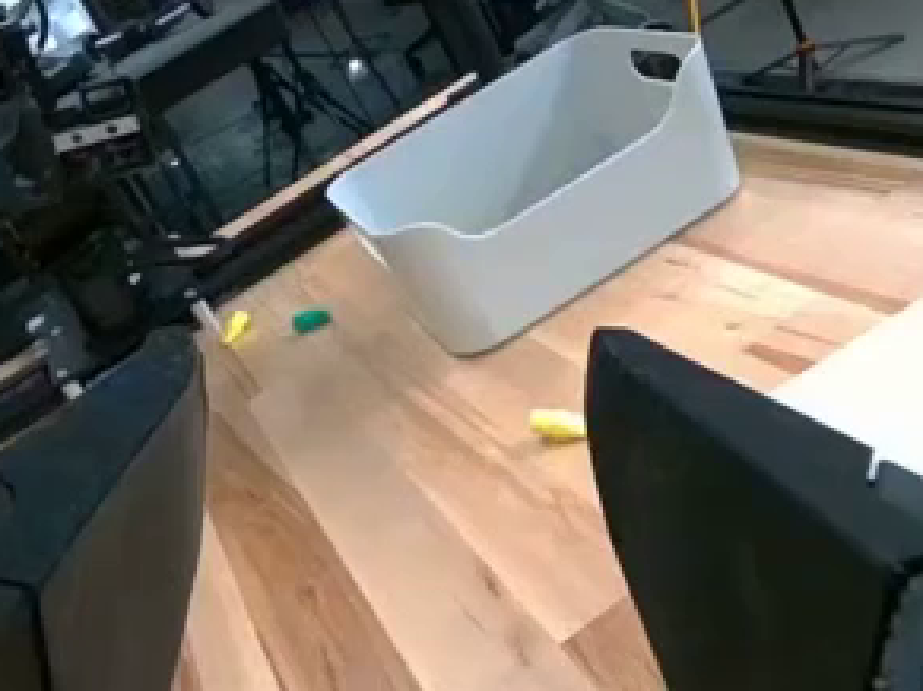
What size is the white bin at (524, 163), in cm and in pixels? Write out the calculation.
Actual span ≈ 18.3 cm
Edge pixels: (394, 275), (712, 82)
Span in pixels = √((712 - 394)² + (275 - 82)²) = 372 px
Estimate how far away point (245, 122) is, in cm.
348.2
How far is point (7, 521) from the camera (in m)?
0.064
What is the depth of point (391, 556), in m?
0.406
